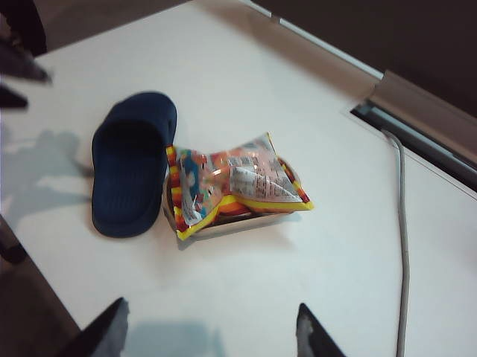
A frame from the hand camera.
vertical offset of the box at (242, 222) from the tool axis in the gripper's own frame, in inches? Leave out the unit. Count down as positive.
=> 7.7
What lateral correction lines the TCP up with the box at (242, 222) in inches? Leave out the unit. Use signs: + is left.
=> -0.1
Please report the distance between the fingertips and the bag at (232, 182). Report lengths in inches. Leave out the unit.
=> 12.6
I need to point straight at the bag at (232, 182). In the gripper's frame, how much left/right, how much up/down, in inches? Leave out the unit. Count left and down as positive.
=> (0.4, 5.5)
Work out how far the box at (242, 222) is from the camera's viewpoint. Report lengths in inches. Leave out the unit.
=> 17.2
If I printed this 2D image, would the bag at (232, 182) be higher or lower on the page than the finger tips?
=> higher
